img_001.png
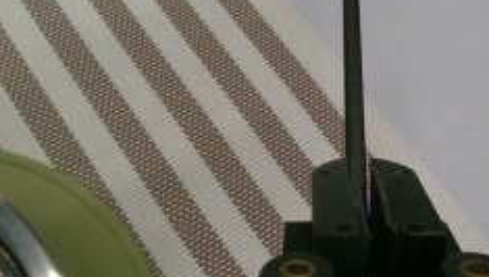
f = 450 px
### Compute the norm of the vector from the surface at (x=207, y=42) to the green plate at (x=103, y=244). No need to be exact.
9 centimetres

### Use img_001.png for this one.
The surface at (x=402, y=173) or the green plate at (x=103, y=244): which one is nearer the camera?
The surface at (x=402, y=173)

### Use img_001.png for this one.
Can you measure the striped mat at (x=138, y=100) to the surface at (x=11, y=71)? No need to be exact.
5 centimetres

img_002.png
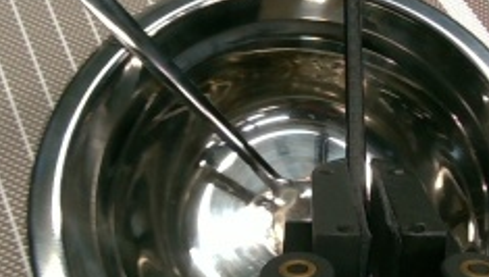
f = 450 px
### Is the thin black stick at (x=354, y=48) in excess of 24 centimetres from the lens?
No

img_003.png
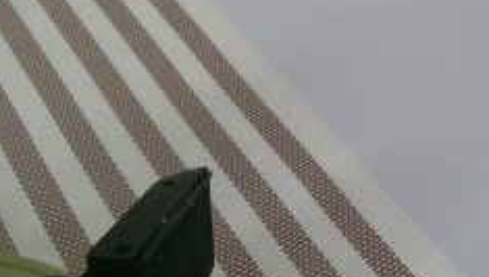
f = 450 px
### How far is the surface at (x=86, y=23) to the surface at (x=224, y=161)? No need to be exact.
11 centimetres

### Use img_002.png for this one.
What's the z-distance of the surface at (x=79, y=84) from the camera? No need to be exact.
13 centimetres

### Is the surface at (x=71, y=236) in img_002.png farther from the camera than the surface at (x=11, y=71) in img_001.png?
No

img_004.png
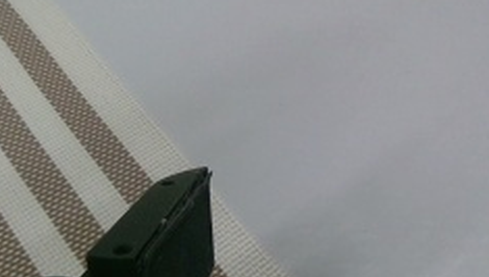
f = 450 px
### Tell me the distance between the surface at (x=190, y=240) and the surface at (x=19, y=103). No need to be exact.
13 centimetres

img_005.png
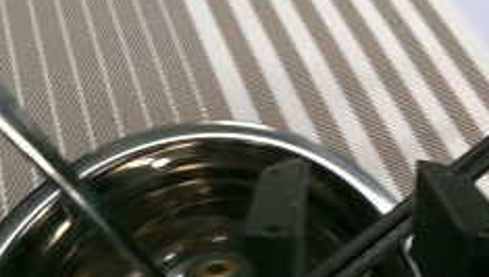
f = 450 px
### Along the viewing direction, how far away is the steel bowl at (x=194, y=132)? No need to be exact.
16 centimetres

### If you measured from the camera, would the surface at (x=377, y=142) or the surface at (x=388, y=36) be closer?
The surface at (x=377, y=142)

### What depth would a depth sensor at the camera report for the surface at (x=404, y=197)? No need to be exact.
20 centimetres

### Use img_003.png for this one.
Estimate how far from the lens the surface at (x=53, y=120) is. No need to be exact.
21 centimetres

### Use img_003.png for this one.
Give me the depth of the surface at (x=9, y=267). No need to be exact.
17 centimetres

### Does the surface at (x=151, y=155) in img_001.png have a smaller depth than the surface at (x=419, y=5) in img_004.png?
Yes

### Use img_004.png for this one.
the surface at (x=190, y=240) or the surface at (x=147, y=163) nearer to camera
The surface at (x=190, y=240)

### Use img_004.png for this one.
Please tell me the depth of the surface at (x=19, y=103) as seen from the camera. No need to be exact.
19 centimetres

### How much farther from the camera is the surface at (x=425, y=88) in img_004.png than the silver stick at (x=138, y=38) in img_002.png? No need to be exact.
5 centimetres

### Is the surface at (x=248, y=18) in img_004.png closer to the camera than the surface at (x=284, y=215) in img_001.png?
No

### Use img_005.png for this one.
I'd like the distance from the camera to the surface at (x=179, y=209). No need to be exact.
17 centimetres

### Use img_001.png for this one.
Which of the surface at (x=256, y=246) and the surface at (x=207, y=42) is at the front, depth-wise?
The surface at (x=256, y=246)

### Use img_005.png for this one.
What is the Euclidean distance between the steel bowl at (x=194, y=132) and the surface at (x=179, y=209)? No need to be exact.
3 centimetres

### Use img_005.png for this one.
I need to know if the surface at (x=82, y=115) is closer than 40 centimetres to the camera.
Yes

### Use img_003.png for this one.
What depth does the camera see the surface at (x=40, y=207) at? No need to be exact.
19 centimetres

